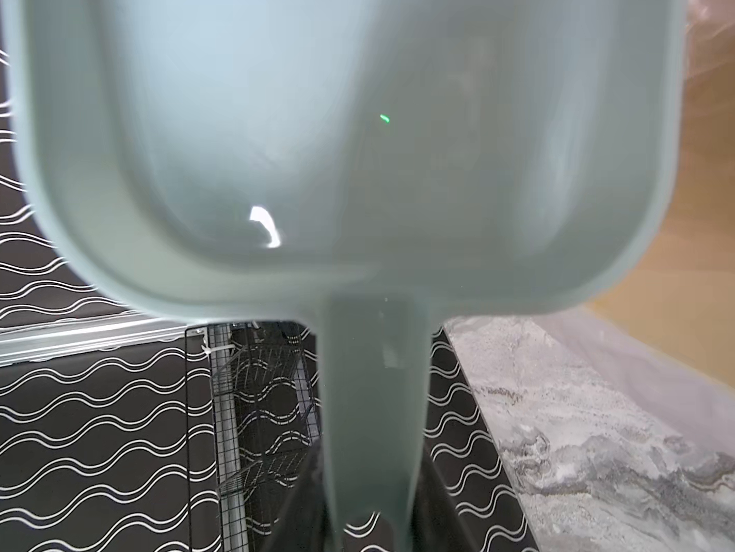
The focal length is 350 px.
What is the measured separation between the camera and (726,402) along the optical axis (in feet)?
0.942

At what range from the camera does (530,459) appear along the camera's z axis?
48.7 cm

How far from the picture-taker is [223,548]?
44.3cm

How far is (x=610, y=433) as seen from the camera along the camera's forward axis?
0.380 m

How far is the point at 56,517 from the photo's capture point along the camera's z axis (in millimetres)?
426

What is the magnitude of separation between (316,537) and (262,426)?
1.702 feet

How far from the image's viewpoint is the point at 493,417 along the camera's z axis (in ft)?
1.794

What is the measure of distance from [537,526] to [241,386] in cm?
47.1

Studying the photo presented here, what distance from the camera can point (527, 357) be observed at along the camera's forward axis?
0.475m

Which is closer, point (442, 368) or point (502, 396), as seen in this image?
point (502, 396)

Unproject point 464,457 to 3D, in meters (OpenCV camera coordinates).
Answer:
(0.165, 0.285, 0.596)

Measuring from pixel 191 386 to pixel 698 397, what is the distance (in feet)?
2.011

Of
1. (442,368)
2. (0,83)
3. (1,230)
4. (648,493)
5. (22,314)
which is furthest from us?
(442,368)

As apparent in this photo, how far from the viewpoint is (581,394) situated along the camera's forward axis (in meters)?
0.405

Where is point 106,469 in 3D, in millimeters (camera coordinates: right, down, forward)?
(-337, 233, 462)

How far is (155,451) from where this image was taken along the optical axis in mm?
487

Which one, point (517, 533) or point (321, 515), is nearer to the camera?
point (321, 515)

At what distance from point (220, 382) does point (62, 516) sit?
0.692ft

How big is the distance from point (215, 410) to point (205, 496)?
101mm

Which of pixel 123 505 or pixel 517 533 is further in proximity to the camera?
pixel 517 533

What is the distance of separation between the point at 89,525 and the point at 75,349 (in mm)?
226

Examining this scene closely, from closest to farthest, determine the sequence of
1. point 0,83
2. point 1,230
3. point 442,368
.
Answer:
1. point 0,83
2. point 1,230
3. point 442,368

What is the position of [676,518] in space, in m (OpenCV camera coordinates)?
(0.292, 0.213, 0.332)
